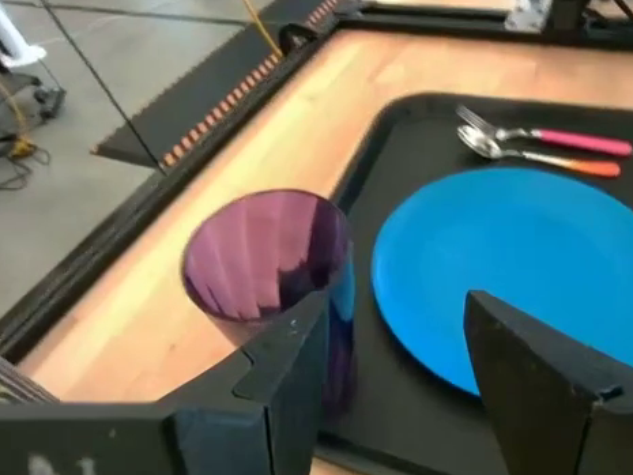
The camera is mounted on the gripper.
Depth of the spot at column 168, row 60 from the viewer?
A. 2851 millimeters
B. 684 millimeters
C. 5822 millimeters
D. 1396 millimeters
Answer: A
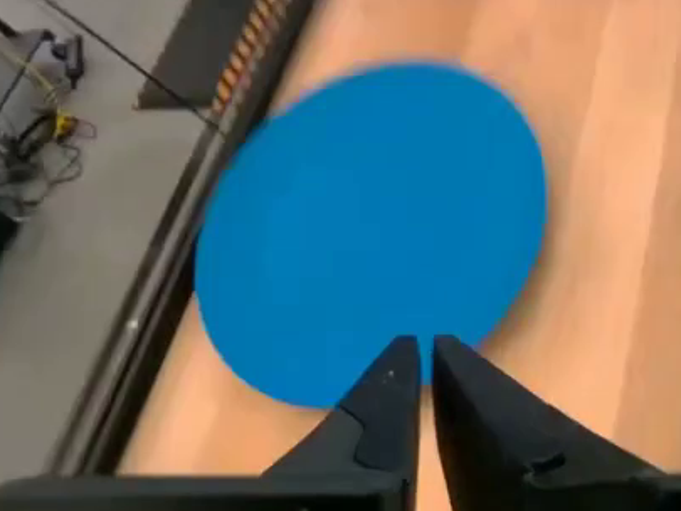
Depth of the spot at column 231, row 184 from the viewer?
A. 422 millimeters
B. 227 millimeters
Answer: A
